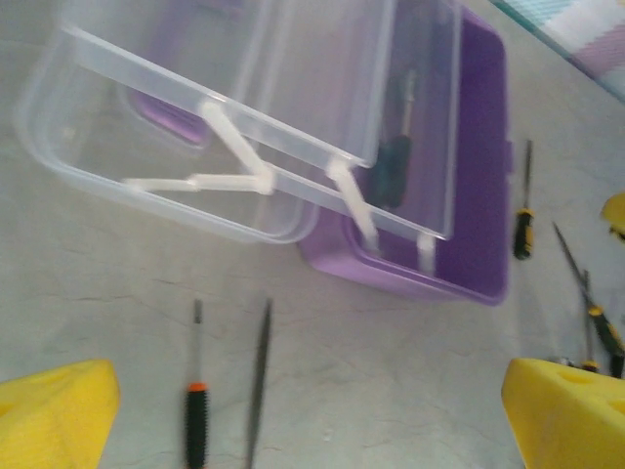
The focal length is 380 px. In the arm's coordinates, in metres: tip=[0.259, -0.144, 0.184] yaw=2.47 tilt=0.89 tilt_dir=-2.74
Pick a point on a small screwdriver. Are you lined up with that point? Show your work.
Small screwdriver: pixel (523, 234)
Going straight down, the gripper lands at: (169, 364)
Gap right in the picture: about 0.353 m
Gap up in the picture: about 0.126 m
Picture right, in the arm's axes = (cos(yaw), sin(yaw)) = (cos(2.47), sin(2.47)) = (-0.783, 0.622)
Picture up, in the arm's axes = (-sin(yaw), cos(yaw)) = (-0.622, -0.783)
Move = gap right * picture right + gap up * picture up = 0.353 * (-0.783, 0.622) + 0.126 * (-0.622, -0.783) = (-0.355, 0.121) m
Target = tip + move = (0.259, -0.144) + (-0.355, 0.121) = (-0.096, -0.023) m
Length of the move = sqrt((-0.355)^2 + 0.121^2) = 0.375 m
Lined up (within 0.02 m)? 0.375 >= 0.02, so no
